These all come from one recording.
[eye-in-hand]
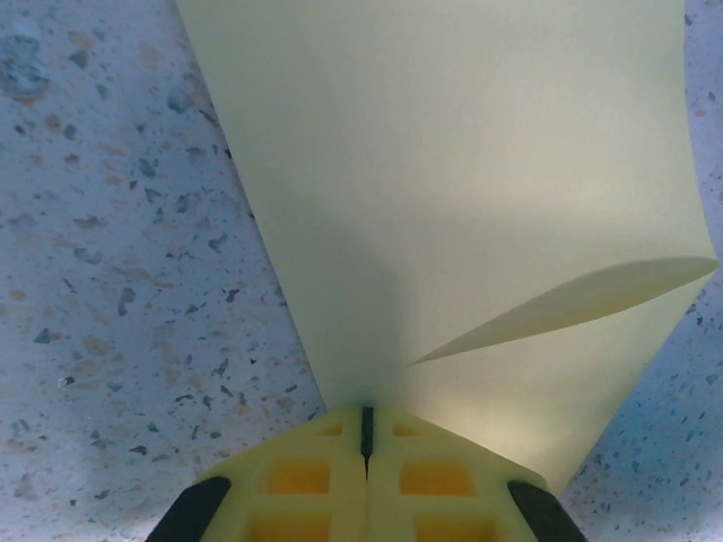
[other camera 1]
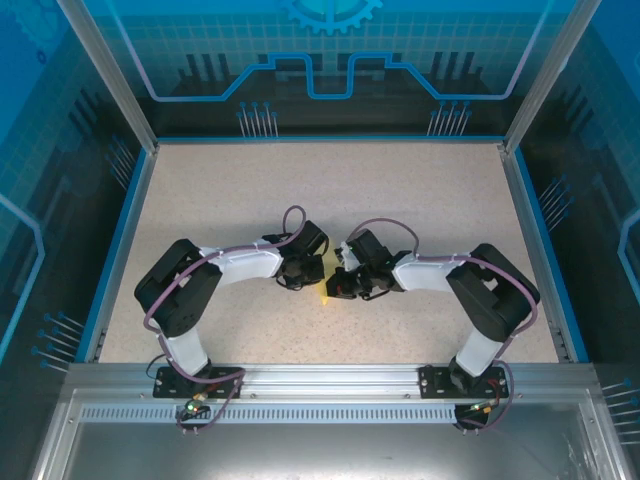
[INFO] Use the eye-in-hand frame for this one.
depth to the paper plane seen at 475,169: 8.6 centimetres.
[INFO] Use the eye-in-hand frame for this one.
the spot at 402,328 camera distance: 9.1 centimetres.
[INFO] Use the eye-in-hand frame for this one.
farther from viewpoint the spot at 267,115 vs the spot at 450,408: The spot at 450,408.
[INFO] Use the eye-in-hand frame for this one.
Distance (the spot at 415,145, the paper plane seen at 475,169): 1.4 centimetres.
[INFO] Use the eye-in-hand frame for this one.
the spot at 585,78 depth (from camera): 8.8 centimetres.
